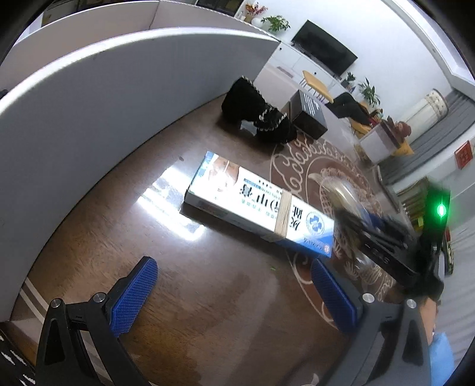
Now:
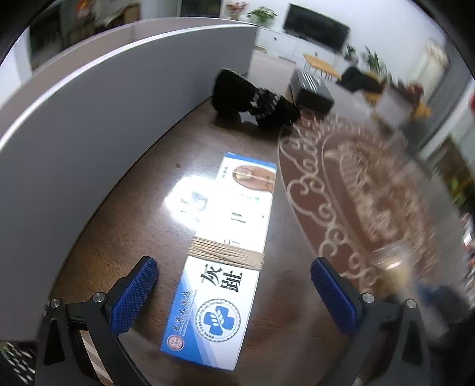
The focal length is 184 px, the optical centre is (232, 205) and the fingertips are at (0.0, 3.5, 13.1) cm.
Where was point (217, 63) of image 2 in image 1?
[232, 67]
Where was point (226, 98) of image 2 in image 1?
[236, 105]
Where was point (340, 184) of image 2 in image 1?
[318, 204]
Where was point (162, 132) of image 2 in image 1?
[169, 121]
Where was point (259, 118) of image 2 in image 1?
[261, 131]
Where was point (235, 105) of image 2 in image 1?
[244, 114]
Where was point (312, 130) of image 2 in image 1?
[301, 151]
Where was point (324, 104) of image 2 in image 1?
[318, 129]
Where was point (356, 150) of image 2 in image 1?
[336, 176]
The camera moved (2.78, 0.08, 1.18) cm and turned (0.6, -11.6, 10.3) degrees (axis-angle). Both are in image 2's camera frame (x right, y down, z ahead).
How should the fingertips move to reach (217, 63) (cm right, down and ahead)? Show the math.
Match in image 1: (232, 67)
Lens distortion: too large to triangulate
Depth by eye ≈ 17.6 cm
Right of the camera ≈ -1.8 cm
Down from the camera ≈ -17.6 cm
From the fingertips = (right, down, depth) − fingertips = (-1.8, -17.6, 17.6) − (0.0, 3.5, 13.1) = (-1.8, -21.1, 4.5) cm
Between the fingers? no
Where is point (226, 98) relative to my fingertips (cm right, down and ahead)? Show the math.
Match in image 1: (236, 105)
Lens distortion: large, but it mostly cancels out here
Without the rotation = (236, 105) rotated by (-0.6, 11.6, -10.3) degrees = (255, 104)
Parallax in x = 255 − 226 = 29 px
Pixels from centre = 255 − 232 = 23 px
Depth = (focal length × move right − pixels from centre × move ahead) / parallax = (184 × 2.78 − 23 × 1.18) / 29 = (511.52 − 27.14) / 29 = 484.38 / 29 = 16.7 cm
Right of the camera ≈ -0.5 cm
Down from the camera ≈ -11.0 cm
From the fingertips = (right, down, depth) − fingertips = (-0.5, -11.0, 16.7) − (0.0, 3.5, 13.1) = (-0.5, -14.5, 3.6) cm
Between the fingers? no
